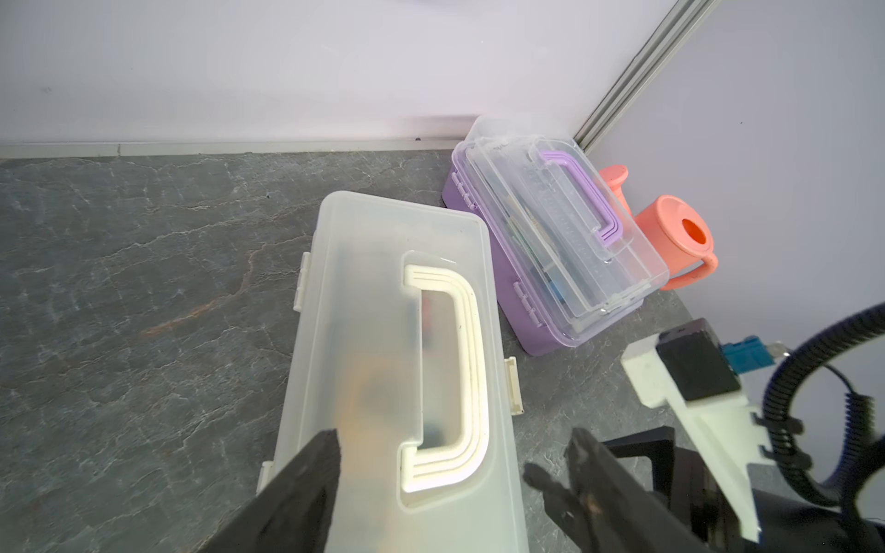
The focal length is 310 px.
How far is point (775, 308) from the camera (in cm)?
46.7
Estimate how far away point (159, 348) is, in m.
0.27
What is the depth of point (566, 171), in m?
0.38
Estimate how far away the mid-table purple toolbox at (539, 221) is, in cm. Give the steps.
True size ≈ 27.1 cm
Edge pixels: (475, 123), (607, 326)
Size in the image = √((607 - 475)² + (326 - 123)²) = 242 px
Depth = focal length · true size / size in the image = 310 · 27.1 / 242 = 34.7 cm
